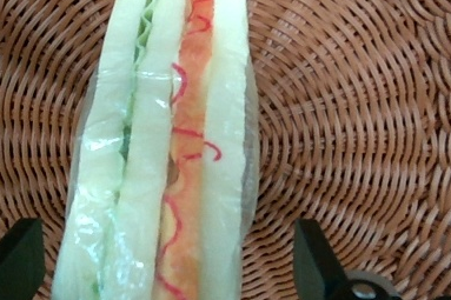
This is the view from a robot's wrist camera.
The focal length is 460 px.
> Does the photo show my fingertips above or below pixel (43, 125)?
The fingertips appear below pixel (43, 125) in the photo.
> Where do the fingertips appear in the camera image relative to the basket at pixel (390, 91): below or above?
The fingertips appear below the basket at pixel (390, 91) in the camera image.
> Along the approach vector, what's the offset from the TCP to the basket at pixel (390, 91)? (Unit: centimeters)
It's 5.1 cm.
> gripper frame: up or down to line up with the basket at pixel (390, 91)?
Go up.
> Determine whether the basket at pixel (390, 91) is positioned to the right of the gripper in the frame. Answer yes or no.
yes
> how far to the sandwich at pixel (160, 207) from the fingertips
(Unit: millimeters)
That's about 44 mm.
